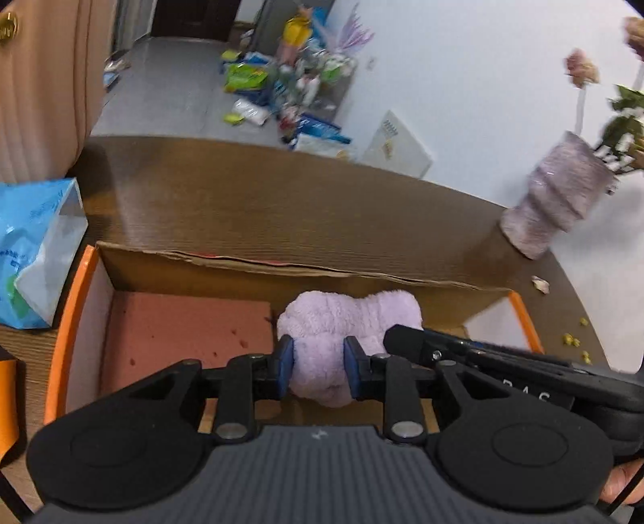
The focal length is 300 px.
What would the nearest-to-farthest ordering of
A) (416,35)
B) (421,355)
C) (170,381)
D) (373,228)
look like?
(170,381)
(421,355)
(373,228)
(416,35)

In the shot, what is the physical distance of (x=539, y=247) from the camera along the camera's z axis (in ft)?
1.476

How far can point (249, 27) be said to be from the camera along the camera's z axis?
2949 mm

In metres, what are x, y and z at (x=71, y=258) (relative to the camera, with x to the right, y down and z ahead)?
(-0.177, -0.008, 0.159)

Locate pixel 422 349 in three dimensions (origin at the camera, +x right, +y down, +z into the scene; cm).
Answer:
(5.2, 4.1, 14.3)

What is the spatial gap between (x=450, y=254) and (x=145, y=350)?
13.60 inches

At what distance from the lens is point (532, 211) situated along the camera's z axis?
1.412 ft

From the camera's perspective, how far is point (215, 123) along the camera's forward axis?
1738 mm

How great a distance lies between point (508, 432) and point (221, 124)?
6.857 ft

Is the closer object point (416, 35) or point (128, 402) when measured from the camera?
point (128, 402)

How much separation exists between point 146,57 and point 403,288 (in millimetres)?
3524

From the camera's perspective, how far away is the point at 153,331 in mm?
146

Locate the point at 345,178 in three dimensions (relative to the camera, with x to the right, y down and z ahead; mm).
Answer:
(32, -115, 371)

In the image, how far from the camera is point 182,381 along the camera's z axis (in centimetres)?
7.9

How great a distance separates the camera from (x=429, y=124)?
39.68 inches

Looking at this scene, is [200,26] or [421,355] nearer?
[421,355]

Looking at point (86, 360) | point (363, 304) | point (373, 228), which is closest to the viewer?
point (86, 360)

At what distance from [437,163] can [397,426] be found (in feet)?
3.568

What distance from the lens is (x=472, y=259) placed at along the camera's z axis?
0.376 m

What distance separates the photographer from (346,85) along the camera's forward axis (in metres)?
1.563

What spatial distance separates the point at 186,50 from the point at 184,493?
396.1 centimetres

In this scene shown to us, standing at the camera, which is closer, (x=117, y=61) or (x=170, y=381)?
(x=170, y=381)

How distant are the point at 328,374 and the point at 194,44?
4223 mm
